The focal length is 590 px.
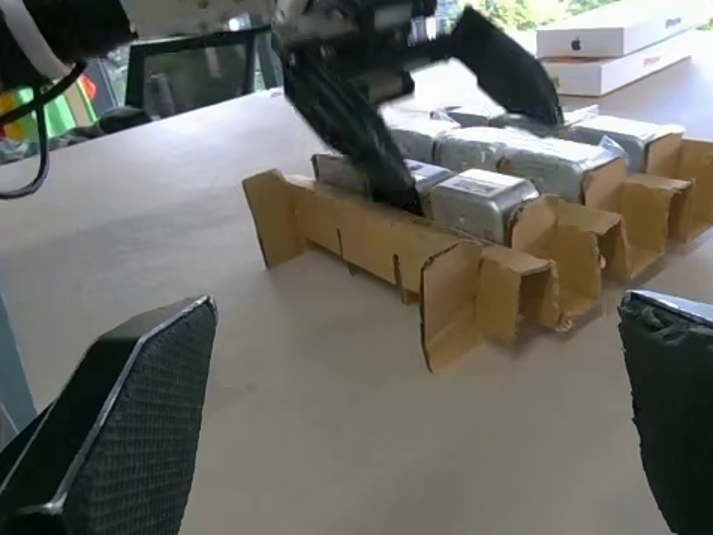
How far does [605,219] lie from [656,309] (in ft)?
0.493

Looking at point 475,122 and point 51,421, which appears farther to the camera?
point 475,122

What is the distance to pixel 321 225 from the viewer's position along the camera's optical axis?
0.303 meters

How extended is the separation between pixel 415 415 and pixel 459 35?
174 millimetres

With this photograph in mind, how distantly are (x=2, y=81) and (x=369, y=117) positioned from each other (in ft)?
0.600

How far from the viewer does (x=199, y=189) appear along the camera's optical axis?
472 mm

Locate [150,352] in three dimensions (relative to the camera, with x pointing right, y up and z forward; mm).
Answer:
(-26, -11, 75)

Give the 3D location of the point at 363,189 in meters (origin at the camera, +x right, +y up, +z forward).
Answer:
(0.003, 0.038, 0.292)

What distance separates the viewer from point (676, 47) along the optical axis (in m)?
0.575

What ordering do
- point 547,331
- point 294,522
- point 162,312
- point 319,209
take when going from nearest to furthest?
point 162,312 < point 294,522 < point 547,331 < point 319,209

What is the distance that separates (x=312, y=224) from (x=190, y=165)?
273 mm

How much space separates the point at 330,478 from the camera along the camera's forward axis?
18.1 cm

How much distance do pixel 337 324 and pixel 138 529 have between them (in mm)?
195

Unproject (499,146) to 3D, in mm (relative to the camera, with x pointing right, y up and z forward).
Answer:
(66, 56, 273)

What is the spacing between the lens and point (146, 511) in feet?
0.230

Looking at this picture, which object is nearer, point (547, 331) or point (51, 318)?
point (547, 331)

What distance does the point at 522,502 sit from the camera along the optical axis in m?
0.161

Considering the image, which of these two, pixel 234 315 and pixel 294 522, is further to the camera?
pixel 234 315

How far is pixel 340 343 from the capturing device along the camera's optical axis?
0.813 ft

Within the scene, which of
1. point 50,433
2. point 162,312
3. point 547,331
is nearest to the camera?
point 50,433

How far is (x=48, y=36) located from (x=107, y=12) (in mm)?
30

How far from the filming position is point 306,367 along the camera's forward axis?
236mm

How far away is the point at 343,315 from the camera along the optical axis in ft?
0.883
